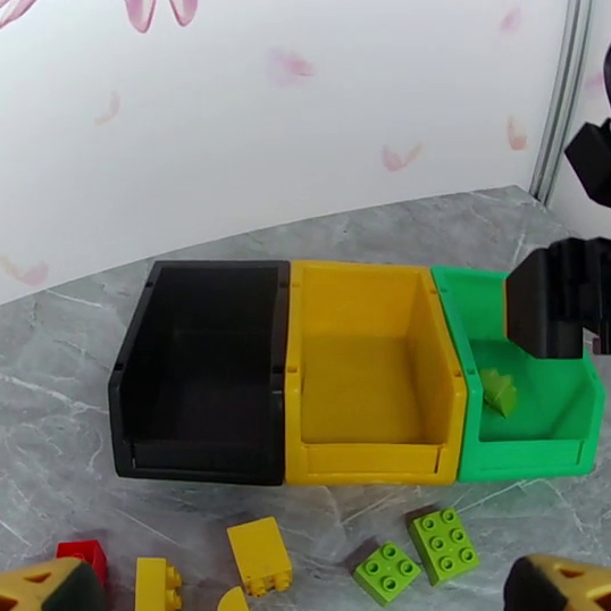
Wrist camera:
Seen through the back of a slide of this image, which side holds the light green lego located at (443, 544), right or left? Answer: Left
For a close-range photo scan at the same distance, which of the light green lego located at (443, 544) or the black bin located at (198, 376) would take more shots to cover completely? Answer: The black bin
